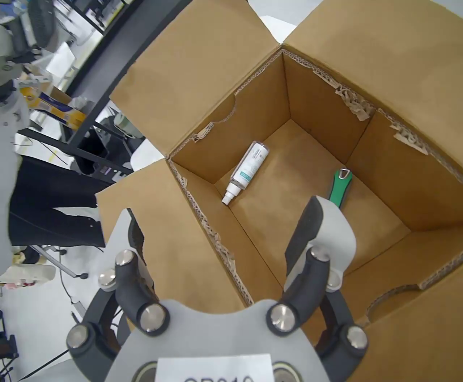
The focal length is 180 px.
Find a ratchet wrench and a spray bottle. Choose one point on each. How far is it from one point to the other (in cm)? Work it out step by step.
Ratchet wrench: pixel (339, 190), depth ≈ 29.4 cm
Spray bottle: pixel (249, 165), depth ≈ 34.7 cm
Difference in the image plane ≈ 15.6 cm
Depth difference = 34.7 − 29.4 = 5.3 cm
Straight-line distance = √(difference in the image plane² + depth difference²) = √(15.6² + 5.3²) = 16.5 cm
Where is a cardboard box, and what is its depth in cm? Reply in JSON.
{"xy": [202, 71], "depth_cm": 24.6}
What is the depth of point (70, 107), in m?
0.539
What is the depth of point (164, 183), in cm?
26.2
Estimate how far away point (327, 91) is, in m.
0.214
